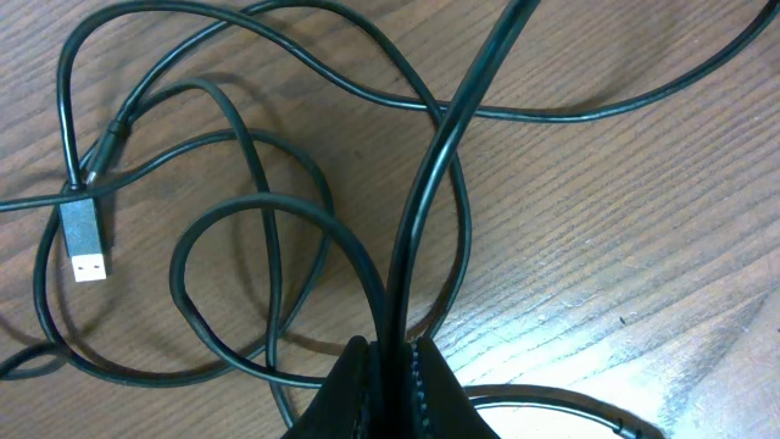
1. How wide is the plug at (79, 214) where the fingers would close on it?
about 1.6 cm
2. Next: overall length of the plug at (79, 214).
about 3.7 cm
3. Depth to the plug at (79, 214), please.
about 18.2 cm
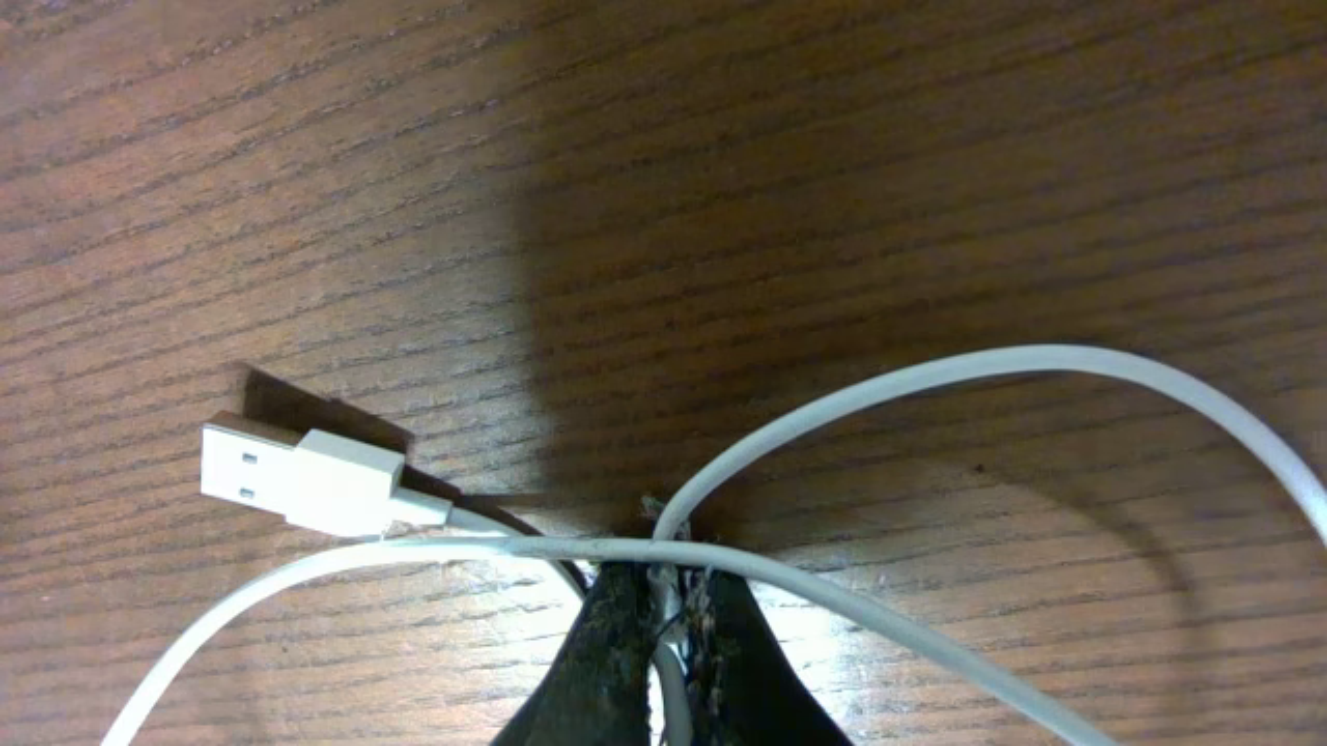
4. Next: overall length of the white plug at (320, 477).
about 3.6 cm
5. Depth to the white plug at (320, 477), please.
about 9.5 cm
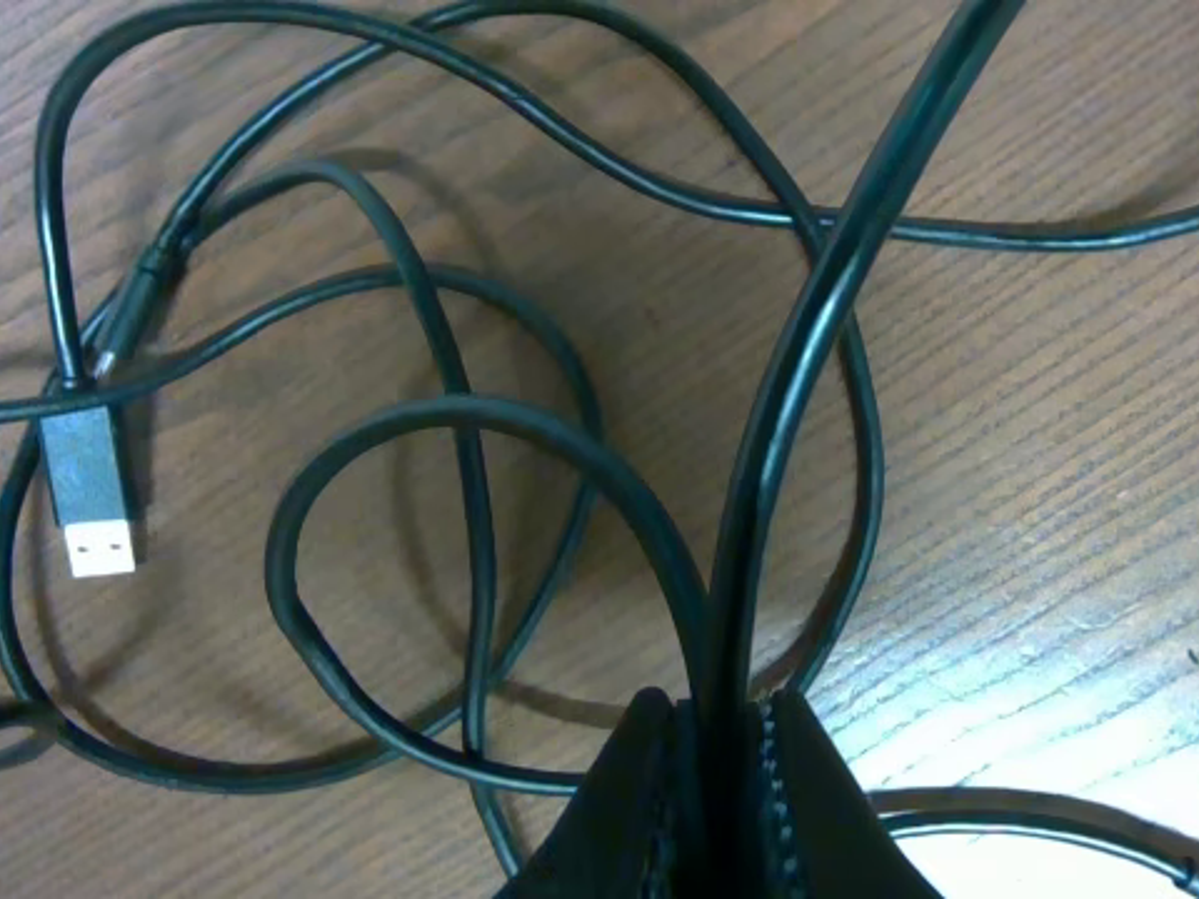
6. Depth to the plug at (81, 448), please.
about 18.3 cm
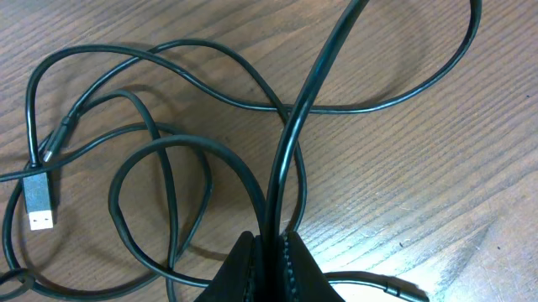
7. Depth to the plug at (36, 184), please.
about 18.4 cm
